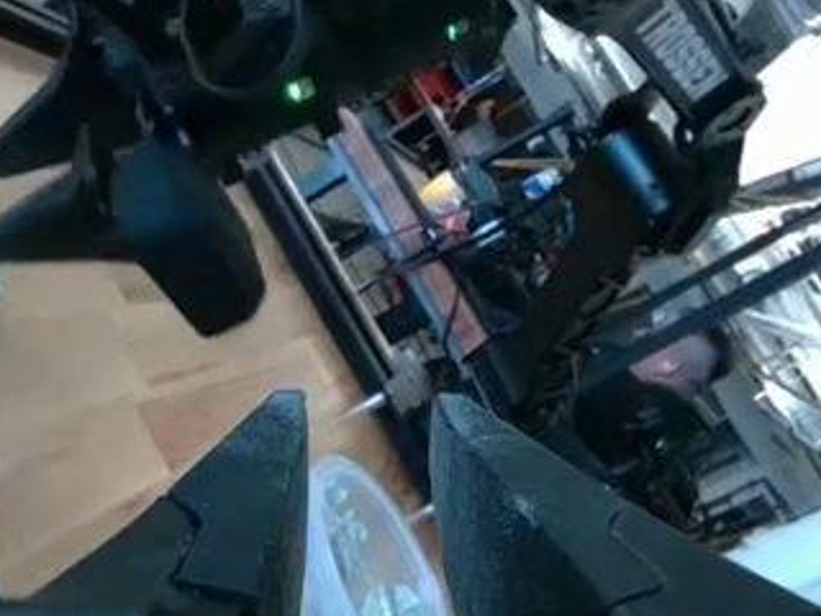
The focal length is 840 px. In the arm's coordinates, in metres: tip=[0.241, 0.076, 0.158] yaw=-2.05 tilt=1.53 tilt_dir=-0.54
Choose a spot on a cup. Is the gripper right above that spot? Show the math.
Cup: at (373, 581)
Going straight down, the gripper lands: below the picture
Error right in the picture ≈ 0.178 m
Error up in the picture ≈ 0.191 m
Picture right, in the arm's axes = (cos(yaw), sin(yaw)) = (cos(-2.05), sin(-2.05)) = (-0.461, -0.887)
Picture up, in the arm's axes = (-sin(yaw), cos(yaw)) = (0.887, -0.461)
Move = error right × picture right + error up × picture up = 0.178 × (-0.461, -0.887) + 0.191 × (0.887, -0.461) = (0.087, -0.246) m
Target = tip + move = (0.241, 0.076) + (0.087, -0.246) = (0.328, -0.170) m
Length of the move = √(0.087² + (-0.246)²) = 0.261 m
Lined up (within 0.02 m)? 0.261 ≥ 0.02, so no
